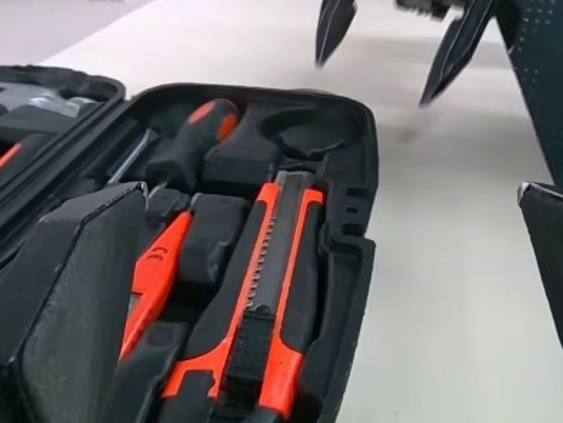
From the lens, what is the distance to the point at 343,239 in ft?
0.698

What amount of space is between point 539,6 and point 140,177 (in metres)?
0.931

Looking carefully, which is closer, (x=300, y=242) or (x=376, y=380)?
(x=376, y=380)

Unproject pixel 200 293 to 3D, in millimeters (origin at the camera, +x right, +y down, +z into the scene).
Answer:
(-30, 30, 209)

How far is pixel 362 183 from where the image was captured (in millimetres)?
244

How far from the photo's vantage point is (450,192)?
28.4cm

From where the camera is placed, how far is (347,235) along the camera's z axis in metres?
0.223

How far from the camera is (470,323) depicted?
0.207 meters

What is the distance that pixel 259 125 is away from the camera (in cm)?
30.7

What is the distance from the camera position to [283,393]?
163mm

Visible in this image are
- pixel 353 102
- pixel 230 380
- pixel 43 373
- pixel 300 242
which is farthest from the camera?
pixel 353 102

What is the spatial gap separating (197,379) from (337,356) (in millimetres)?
42

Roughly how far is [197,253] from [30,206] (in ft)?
0.240

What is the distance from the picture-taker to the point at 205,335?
18.3 cm

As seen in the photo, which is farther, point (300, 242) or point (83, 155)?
point (83, 155)

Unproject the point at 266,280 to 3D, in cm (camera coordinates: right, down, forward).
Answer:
(-0.5, 2.5, 20.2)

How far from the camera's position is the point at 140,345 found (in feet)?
0.589

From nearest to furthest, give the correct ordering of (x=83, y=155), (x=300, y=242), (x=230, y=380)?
(x=230, y=380)
(x=300, y=242)
(x=83, y=155)

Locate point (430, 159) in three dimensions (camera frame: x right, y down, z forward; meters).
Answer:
(0.083, -0.029, 0.312)

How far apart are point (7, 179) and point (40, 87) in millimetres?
123

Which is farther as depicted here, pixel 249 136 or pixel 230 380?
pixel 249 136

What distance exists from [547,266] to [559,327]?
10mm

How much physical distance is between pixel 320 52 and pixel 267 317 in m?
0.222
